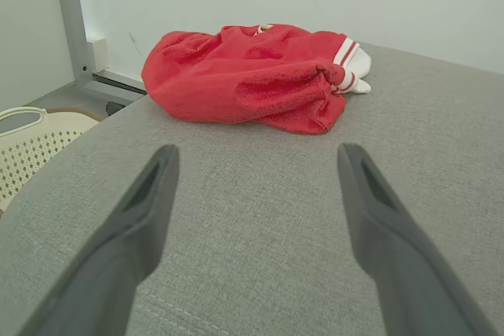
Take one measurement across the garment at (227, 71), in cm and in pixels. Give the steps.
True size ≈ 22.9 cm
Endpoints: (145, 62), (369, 87)
Size in the image = √((369 − 145)² + (87 − 62)²) = 225 px
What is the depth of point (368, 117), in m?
0.363
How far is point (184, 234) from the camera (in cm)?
26.4
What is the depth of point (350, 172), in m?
0.098
